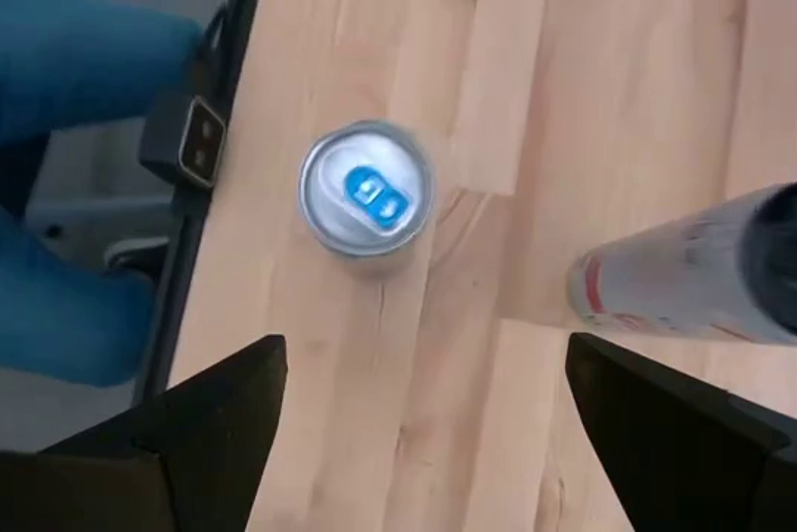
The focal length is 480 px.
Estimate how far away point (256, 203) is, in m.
0.310
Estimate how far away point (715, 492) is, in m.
0.065
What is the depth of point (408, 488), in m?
0.290
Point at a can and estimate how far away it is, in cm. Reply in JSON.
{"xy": [743, 274], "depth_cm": 15.3}
